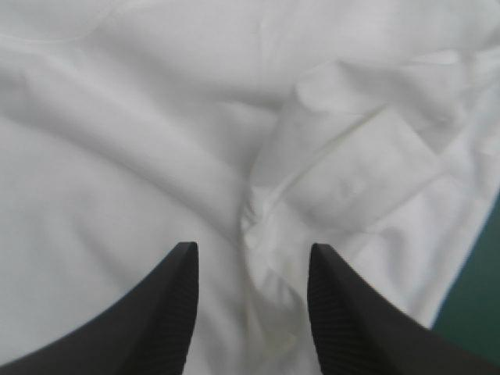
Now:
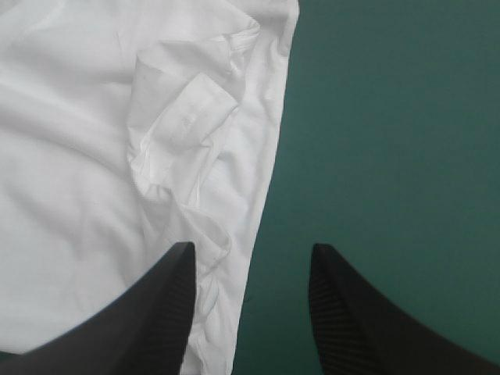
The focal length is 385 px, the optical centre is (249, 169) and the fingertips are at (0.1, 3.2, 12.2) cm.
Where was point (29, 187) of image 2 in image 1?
[104, 231]
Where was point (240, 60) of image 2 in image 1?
[473, 98]
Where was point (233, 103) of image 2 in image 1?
[436, 171]
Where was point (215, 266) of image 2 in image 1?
out of view
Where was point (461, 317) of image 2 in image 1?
out of view
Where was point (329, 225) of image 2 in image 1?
out of view
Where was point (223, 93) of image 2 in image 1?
[422, 151]
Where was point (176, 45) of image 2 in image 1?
[367, 68]
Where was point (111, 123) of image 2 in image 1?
[225, 160]
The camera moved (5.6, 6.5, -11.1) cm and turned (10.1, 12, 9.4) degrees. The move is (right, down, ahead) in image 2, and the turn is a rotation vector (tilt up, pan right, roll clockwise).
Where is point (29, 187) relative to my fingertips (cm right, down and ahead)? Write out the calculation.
Match in image 1: (104, 231)
Lens distortion: small
Without the rotation = (104, 231) rotated by (-10.1, -12, -9.4) degrees = (12, 349)
Disparity in y = 349 − 187 = 162 px
Pixels from centre = 349 − 169 = 180 px
Depth = (focal length × move down − pixels from centre × move ahead) / disparity = (385 × 6.5 − 180 × (-11.1)) / 162 = (2502.5 − (-1998)) / 162 = 4500.5 / 162 = 27.8 cm
Right of the camera ≈ -15.7 cm
Down from the camera ≈ 1.3 cm
From the fingertips = (right, down, depth) − fingertips = (-15.7, 1.3, 27.8) − (0.1, 3.2, 12.2) = (-15.8, -1.9, 15.6) cm
Is that point where the fingertips would close? no
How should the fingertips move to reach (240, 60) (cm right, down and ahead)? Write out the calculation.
Match in image 1: (473, 98)
Lens distortion: small
Without the rotation = (473, 98) rotated by (-10.1, -12, -9.4) degrees = (365, 144)
Disparity in x = 365 − 240 = 125 px
Pixels from centre = 365 − 249 = 116 px
Depth = (focal length × move right − pixels from centre × move ahead) / disparity = (385 × 5.6 − 116 × (-11.1)) / 125 = (2156 − (-1287.6)) / 125 = 3443.6 / 125 = 27.5 cm
Right of the camera = (x − centre x) × depth / focal length = (240 − 249) × 27.5 / 385 = -0.6 cm
Down from the camera = (y − centre y) × depth / focal length = (60 − 169) × 27.5 / 385 = -7.8 cm
From the fingertips = (right, down, depth) − fingertips = (-0.6, -7.8, 27.5) − (0.1, 3.2, 12.2) = (-0.7, -11.0, 15.3) cm
Is that point where the fingertips would close? no
